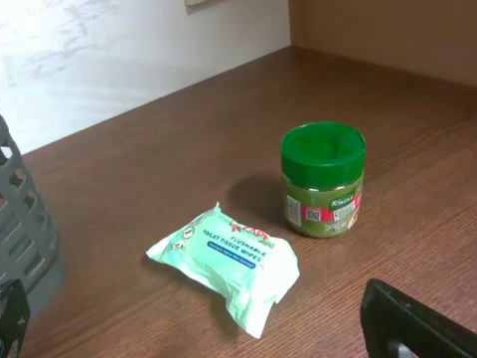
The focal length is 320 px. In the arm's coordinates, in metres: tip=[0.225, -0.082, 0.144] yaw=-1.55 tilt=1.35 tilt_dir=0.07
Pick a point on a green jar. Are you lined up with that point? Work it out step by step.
Green jar: pixel (324, 144)
Where the gripper would land, going straight down: below the image
Error right in the image ≈ 0.090 m
Error up in the image ≈ 0.173 m
Image right, in the arm's axes = (cos(yaw), sin(yaw)) = (cos(-1.55), sin(-1.55)) = (0.021, -1.000)
Image up, in the arm's axes = (-sin(yaw), cos(yaw)) = (1.000, 0.021)
Move = error right × image right + error up × image up = 0.090 × (0.021, -1.000) + 0.173 × (1.000, 0.021) = (0.175, -0.086) m
Goal = tip + move = (0.225, -0.082) + (0.175, -0.086) = (0.400, -0.168) m
Length of the move = √(0.175² + (-0.086)²) = 0.195 m
Lined up (within 0.02 m)? 0.195 ≥ 0.02, so no
